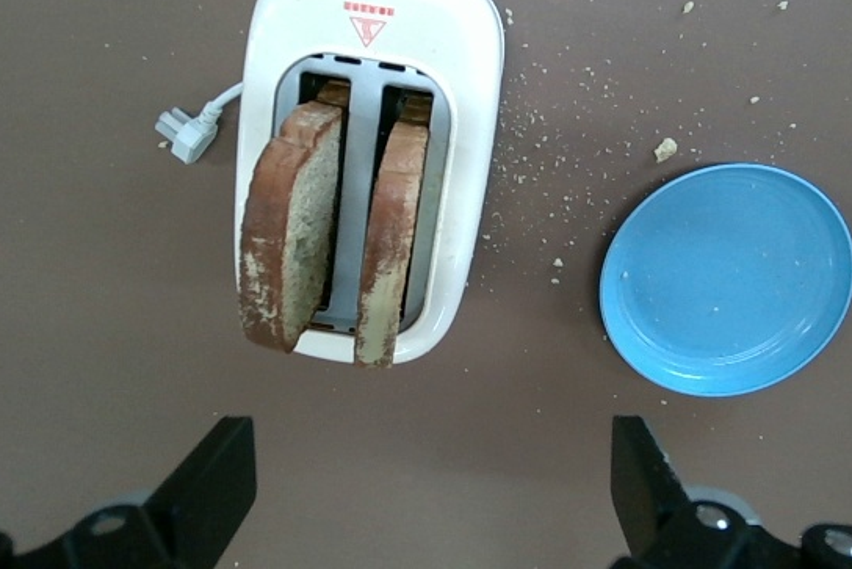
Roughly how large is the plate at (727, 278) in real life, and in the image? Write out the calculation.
Real size ≈ 19.6 cm
Opposite edges: (637, 371), (817, 190)
Size in pixels = √((817 - 637)² + (371 - 190)²) = 255 px
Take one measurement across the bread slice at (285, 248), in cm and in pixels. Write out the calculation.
Real size ≈ 10.9 cm
Opposite edges: (273, 346), (303, 105)
Size in pixels = √((303 - 273)² + (346 - 105)²) = 243 px
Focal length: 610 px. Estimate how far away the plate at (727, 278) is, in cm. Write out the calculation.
Distance from the camera = focal length · real size / size in pixels = 610 · 19.6 / 255 = 46.9 cm
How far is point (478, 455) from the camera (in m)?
0.549
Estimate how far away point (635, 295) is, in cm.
49.4
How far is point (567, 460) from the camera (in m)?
0.548
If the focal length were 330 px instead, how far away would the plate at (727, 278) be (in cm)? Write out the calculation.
Distance from the camera = focal length · real size / size in pixels = 330 · 19.6 / 255 = 25.4 cm
